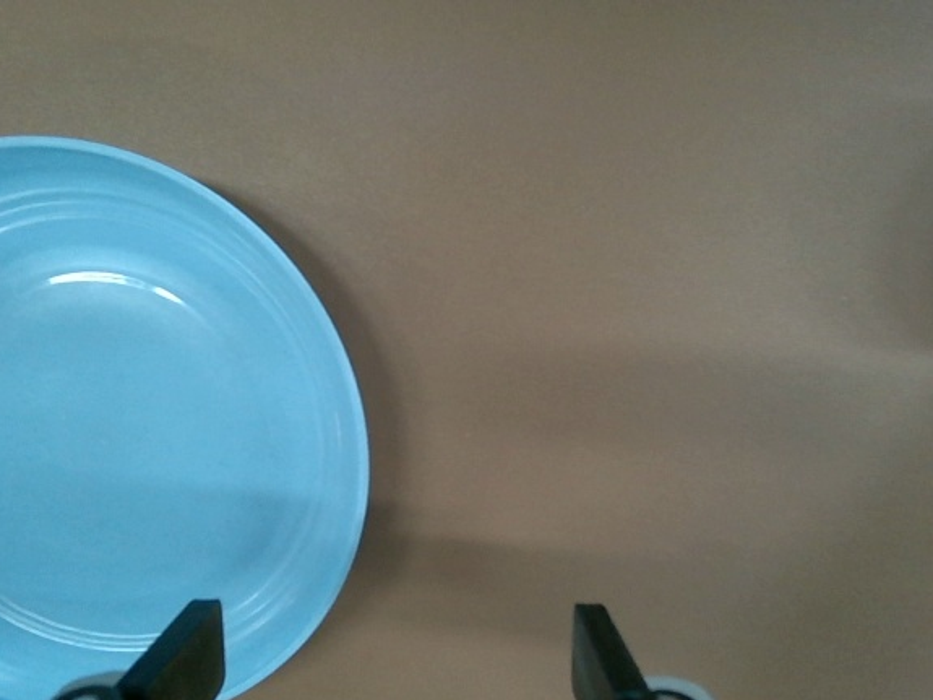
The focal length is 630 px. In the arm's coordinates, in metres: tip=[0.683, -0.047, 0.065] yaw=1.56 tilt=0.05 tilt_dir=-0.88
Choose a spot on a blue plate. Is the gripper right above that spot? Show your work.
Blue plate: at (143, 423)
Going straight down, the gripper lands at: (421, 528)
Error right in the picture ≈ -0.097 m
Error up in the picture ≈ 0.041 m
Picture right, in the arm's axes = (cos(yaw), sin(yaw)) = (cos(1.56), sin(1.56)) = (0.011, 1.000)
Picture up, in the arm's axes = (-sin(yaw), cos(yaw)) = (-1.000, 0.011)
Move = error right * picture right + error up * picture up = -0.097 * (0.011, 1.000) + 0.041 * (-1.000, 0.011) = (-0.042, -0.097) m
Target = tip + move = (0.683, -0.047) + (-0.042, -0.097) = (0.641, -0.144) m
Length of the move = sqrt((-0.042)^2 + (-0.097)^2) = 0.106 m
Lined up (within 0.02 m)? 0.106 >= 0.02, so no
